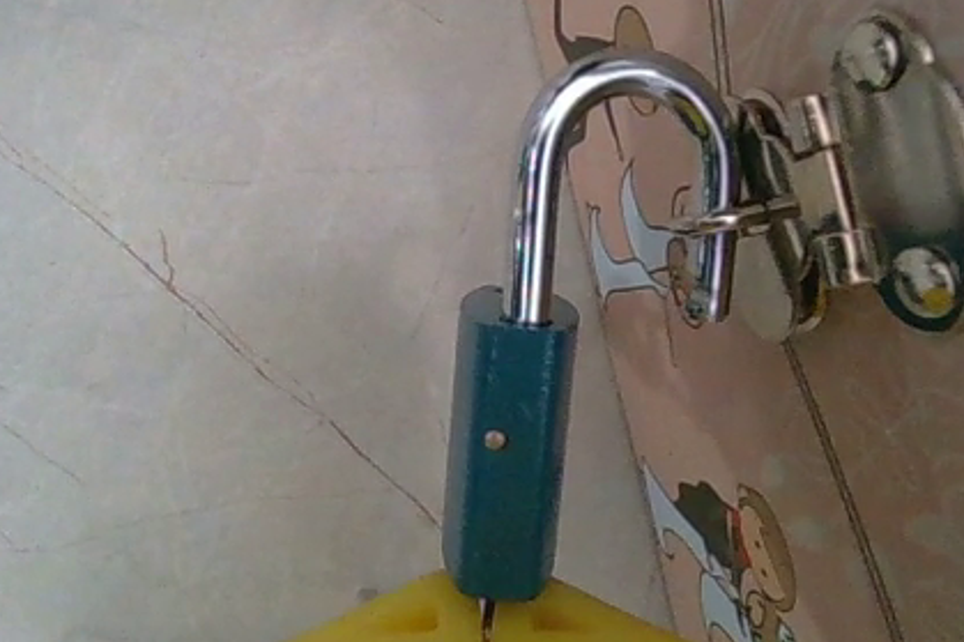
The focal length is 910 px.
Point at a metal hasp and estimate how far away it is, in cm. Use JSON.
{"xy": [866, 176], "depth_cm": 6.3}
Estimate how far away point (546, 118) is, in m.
0.075
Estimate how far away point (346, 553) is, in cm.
12.7
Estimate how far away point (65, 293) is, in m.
0.121
